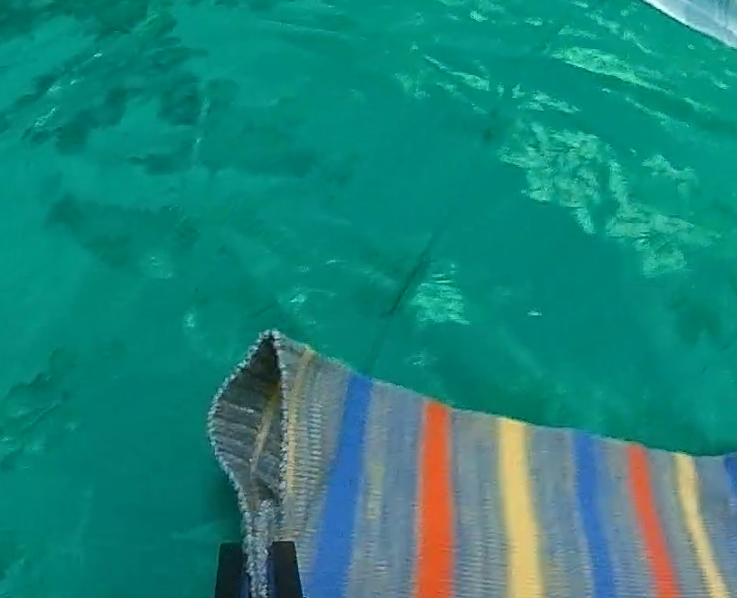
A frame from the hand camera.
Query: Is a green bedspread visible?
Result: yes
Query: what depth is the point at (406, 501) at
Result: about 131 millimeters
